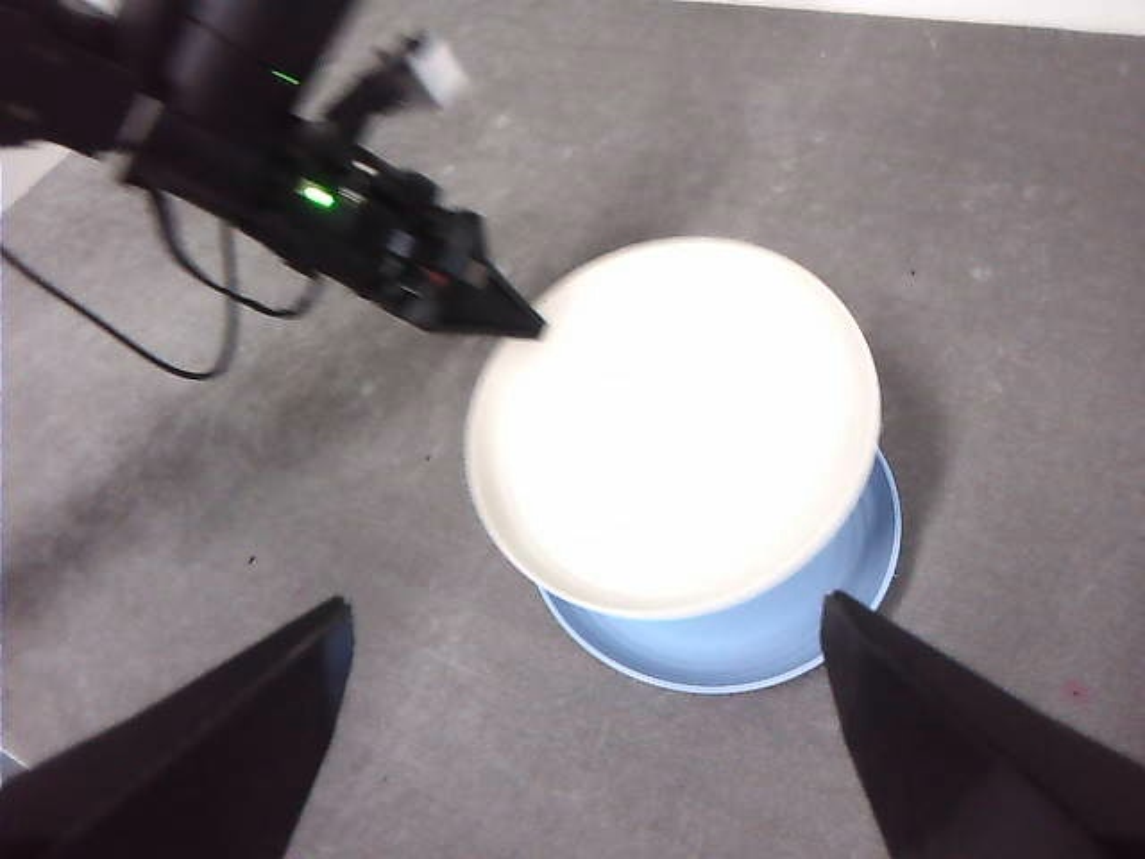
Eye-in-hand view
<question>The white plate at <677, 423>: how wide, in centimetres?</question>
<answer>19.4 centimetres</answer>
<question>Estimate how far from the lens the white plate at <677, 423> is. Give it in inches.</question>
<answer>15.8 inches</answer>
